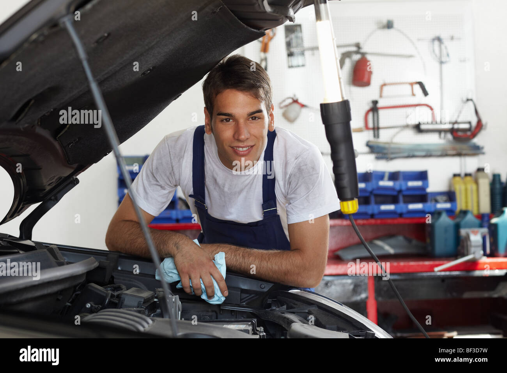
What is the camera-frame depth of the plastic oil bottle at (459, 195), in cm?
308.8
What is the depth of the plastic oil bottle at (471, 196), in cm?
307.2
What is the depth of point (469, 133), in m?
3.180
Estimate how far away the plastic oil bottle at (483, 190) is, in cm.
305.7
